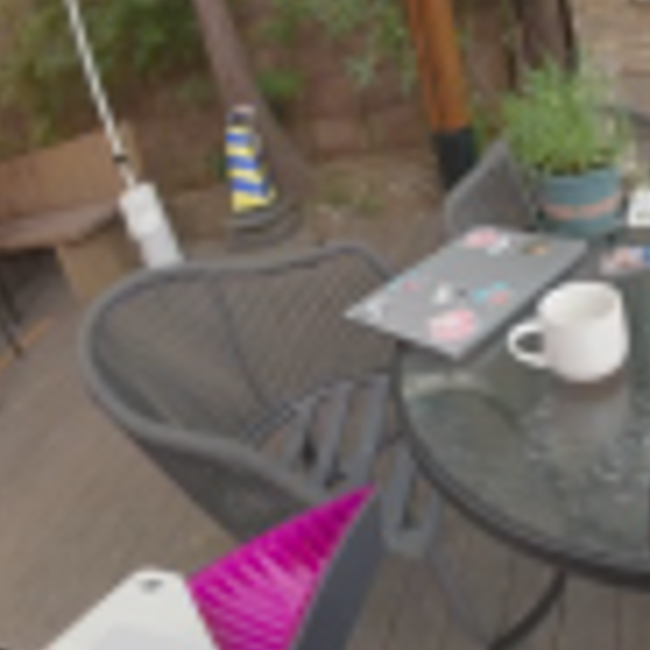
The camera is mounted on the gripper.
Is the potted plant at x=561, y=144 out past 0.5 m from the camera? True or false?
True
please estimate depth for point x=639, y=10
Maybe 2.86 m.
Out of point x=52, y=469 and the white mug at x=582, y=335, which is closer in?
That would be the white mug at x=582, y=335.
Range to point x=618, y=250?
Roughly 0.84 m from the viewpoint.
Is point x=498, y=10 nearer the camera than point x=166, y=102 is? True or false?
True
